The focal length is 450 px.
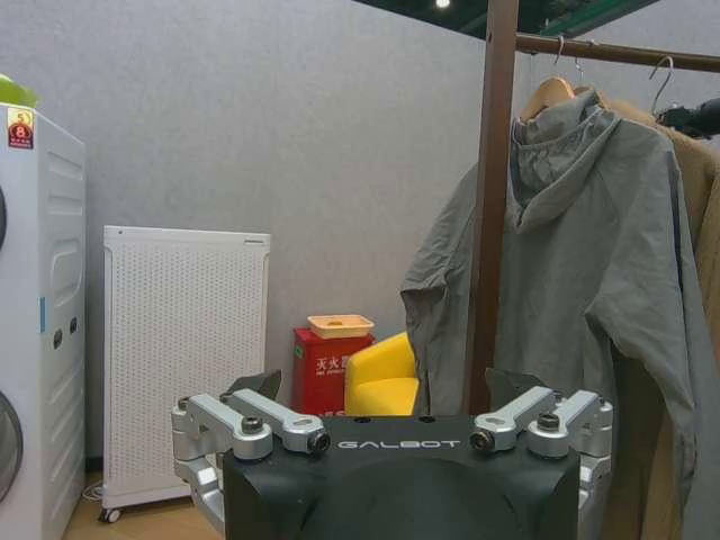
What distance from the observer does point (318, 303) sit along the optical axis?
7.366 feet

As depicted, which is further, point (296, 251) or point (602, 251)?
point (296, 251)

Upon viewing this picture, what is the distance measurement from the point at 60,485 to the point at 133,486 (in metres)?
0.25

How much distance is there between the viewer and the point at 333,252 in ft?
7.36

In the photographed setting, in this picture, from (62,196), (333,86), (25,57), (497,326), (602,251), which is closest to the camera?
(602,251)

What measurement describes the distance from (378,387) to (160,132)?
1446 mm

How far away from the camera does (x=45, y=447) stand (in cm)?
127.7

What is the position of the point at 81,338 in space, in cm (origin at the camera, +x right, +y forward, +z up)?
(-106.3, 166.9, -23.8)

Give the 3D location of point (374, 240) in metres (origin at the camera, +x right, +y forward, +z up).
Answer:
(0.064, 2.324, 0.184)

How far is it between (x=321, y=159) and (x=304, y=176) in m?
0.12

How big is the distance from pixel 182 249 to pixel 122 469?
832mm

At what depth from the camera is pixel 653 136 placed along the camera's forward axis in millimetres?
487

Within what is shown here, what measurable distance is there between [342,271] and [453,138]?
0.96 m

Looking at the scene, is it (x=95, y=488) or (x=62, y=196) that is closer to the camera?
(x=62, y=196)

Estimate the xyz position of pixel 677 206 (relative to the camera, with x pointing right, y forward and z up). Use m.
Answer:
(0.323, 0.449, 0.070)

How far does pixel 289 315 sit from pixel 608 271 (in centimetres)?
181.7

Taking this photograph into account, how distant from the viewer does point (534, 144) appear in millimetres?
628

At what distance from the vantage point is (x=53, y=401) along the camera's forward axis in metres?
1.34

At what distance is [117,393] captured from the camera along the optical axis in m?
1.55

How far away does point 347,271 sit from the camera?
228.6 centimetres

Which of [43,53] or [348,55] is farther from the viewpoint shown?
[348,55]

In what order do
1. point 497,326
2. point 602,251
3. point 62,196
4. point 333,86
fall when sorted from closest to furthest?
point 602,251 < point 497,326 < point 62,196 < point 333,86

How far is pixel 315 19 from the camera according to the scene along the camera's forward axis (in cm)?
206.1
